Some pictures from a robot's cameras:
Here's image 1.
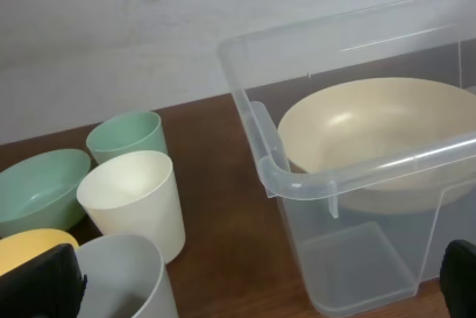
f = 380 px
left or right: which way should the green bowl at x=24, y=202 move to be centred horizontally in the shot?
right

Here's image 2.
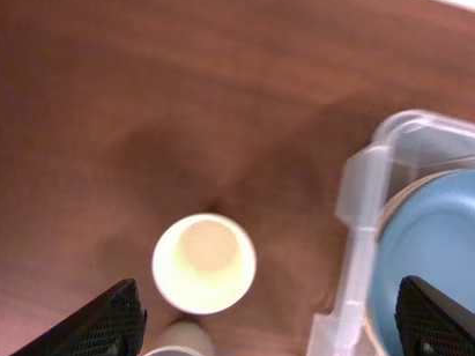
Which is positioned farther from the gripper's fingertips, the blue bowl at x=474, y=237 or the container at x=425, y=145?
the blue bowl

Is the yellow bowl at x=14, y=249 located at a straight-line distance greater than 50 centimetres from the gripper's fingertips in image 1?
no

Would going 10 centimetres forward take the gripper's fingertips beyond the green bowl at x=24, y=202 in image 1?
no

